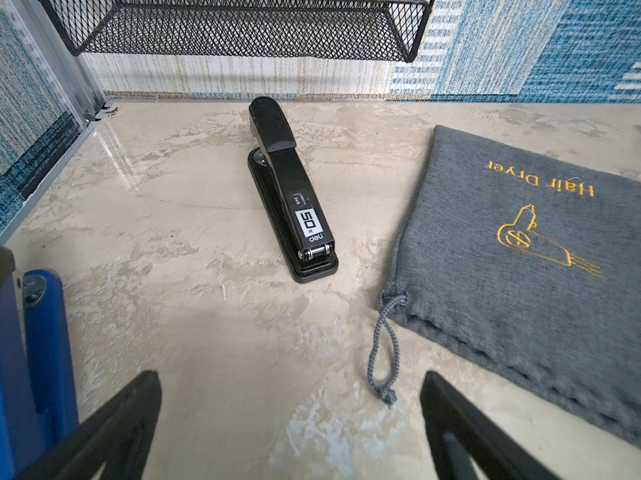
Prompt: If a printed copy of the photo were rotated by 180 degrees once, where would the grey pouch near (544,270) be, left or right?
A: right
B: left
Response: B

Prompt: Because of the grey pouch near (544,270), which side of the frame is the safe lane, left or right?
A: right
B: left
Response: B

